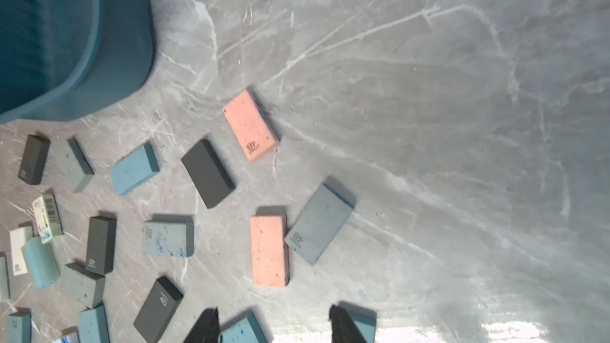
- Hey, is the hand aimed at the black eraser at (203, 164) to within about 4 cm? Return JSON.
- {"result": false}
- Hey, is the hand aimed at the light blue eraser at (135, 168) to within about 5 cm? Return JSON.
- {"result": false}
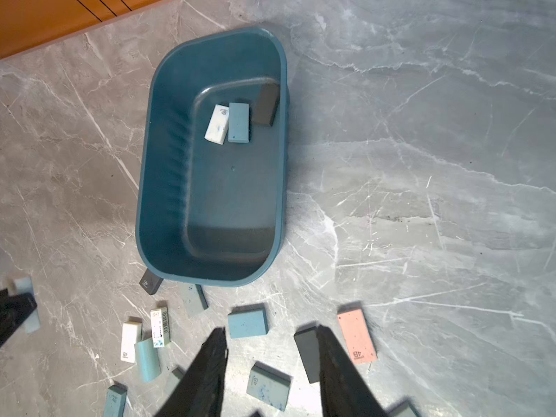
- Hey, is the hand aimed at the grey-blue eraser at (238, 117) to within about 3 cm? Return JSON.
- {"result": false}
